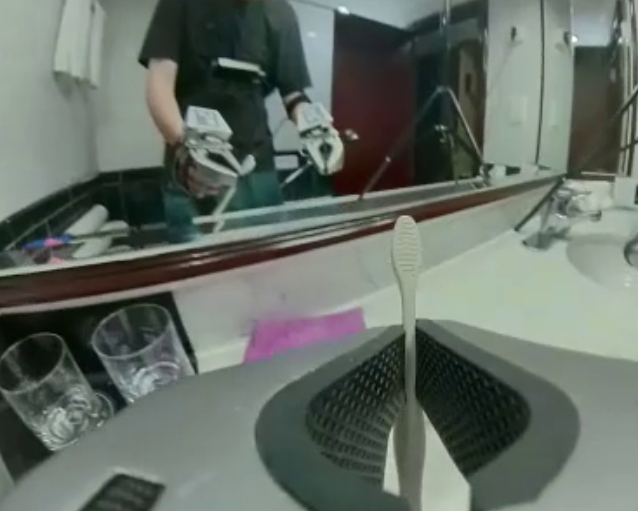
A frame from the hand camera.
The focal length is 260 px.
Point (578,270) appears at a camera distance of 36.2 centimetres.
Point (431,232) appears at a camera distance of 42.9 centimetres.
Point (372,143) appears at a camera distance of 176.7 centimetres.
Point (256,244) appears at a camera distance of 31.7 centimetres.
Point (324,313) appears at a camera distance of 38.6 centimetres.
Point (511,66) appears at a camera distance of 90.4 centimetres.
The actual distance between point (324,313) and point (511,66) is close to 155.4 centimetres.
